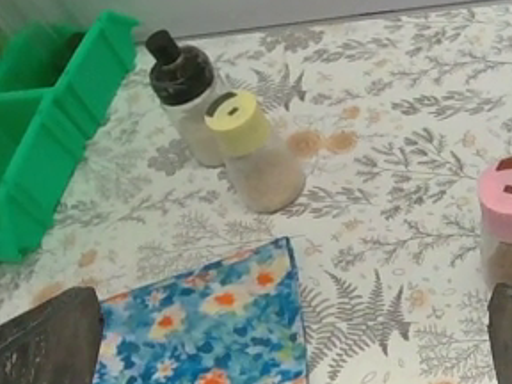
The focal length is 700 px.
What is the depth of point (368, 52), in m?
0.734
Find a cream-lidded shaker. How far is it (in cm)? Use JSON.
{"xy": [265, 173], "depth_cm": 61.0}
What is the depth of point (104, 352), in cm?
59.1
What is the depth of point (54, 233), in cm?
72.4
